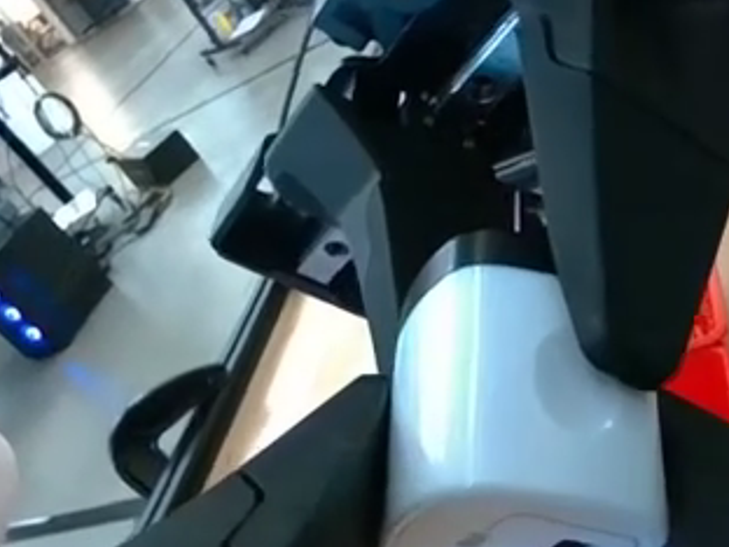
Q1. What's the distance to pixel (267, 15) from the camera position?
A1. approx. 546 centimetres

Q2. Pixel (512, 52) and pixel (190, 213): which one is nearer to the camera?
A2. pixel (512, 52)

Q3. Give me the depth of pixel (146, 50).
A3. approx. 503 centimetres

